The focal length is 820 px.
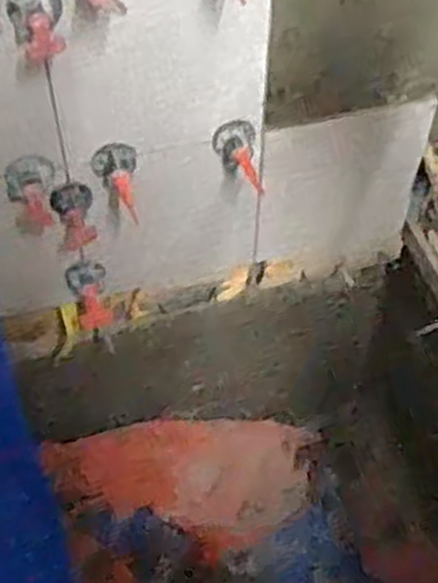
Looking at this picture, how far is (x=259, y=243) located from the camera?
746 mm

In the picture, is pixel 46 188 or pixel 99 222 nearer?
pixel 46 188

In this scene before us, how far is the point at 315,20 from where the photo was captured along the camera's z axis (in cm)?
59.1

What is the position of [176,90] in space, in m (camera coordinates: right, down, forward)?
(-0.029, -0.142, 0.595)

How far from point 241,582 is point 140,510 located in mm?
147

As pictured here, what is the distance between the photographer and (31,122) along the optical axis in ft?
1.892

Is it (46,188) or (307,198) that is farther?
(307,198)

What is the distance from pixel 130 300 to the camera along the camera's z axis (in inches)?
29.78

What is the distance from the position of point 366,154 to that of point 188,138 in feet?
0.531

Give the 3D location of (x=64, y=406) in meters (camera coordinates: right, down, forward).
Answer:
(-0.163, 0.124, 0.880)

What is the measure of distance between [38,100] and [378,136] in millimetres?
282

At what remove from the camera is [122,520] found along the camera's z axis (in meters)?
0.901

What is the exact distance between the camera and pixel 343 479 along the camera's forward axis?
946mm

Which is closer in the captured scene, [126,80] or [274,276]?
[126,80]

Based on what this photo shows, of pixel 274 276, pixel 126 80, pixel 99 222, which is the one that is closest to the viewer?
pixel 126 80

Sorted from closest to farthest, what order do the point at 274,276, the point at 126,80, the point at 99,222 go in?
the point at 126,80 → the point at 99,222 → the point at 274,276

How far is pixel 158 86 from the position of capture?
0.588 meters

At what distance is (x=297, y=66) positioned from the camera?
612 millimetres

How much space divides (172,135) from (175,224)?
10.3cm

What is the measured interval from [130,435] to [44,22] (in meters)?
0.543

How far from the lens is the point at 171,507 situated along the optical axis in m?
0.935

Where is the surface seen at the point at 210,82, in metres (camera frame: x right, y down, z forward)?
(-0.005, -0.148, 0.594)

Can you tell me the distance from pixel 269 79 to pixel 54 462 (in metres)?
0.478
